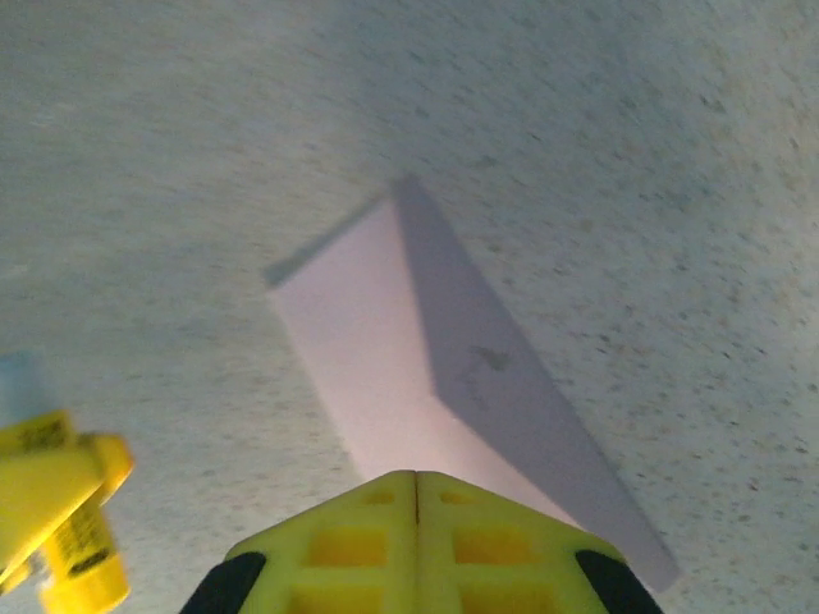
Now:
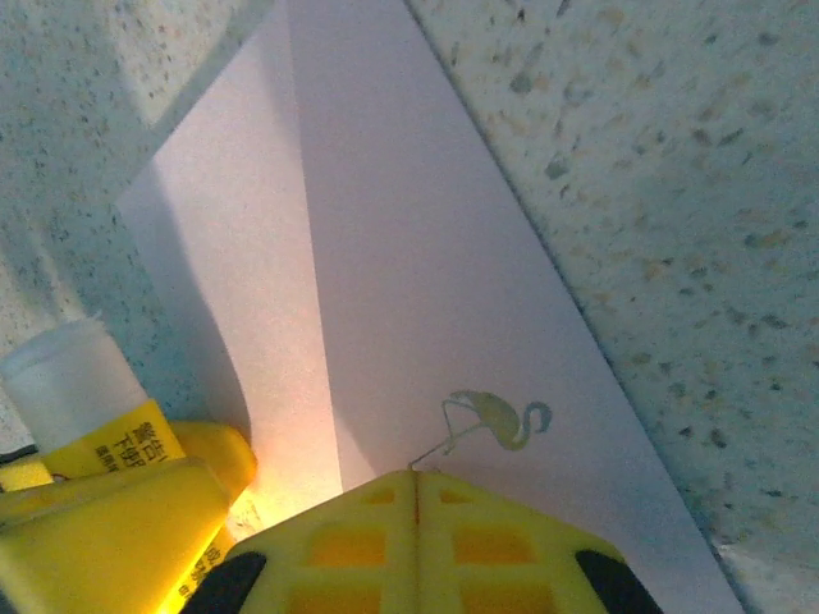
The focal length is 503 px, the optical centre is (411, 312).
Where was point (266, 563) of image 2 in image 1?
on the gripper
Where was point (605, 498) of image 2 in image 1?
[529, 414]
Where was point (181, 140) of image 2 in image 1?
[323, 259]
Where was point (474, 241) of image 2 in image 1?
[473, 308]
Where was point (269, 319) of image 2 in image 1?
[367, 347]
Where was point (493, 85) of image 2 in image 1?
[482, 249]
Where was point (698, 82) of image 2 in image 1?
[553, 254]
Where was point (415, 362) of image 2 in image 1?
[445, 362]
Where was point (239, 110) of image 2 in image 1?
[361, 248]
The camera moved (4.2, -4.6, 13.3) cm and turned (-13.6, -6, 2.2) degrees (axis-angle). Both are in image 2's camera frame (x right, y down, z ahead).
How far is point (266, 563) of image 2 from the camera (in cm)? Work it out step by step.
In image 1: it moves with the camera, so can't triangulate
Estimated depth: about 6.1 cm
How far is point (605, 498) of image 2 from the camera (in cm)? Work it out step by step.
In image 1: (529, 414)
Lens distortion: small
With the camera's turn undone = (529, 414) rotated by (13.6, 6, -2.2) degrees = (585, 289)
Shift in y = 289 - 498 = -209 px
Pixels from centre = 289 - 312 = -23 px
Depth = (focal length * move down - pixels from centre * move ahead) / shift = (503 * (-4.6) - (-23) * 13.3) / (-209) = (-2313.8 - (-305.9)) / (-209) = -2007.9 / (-209) = 9.6 cm
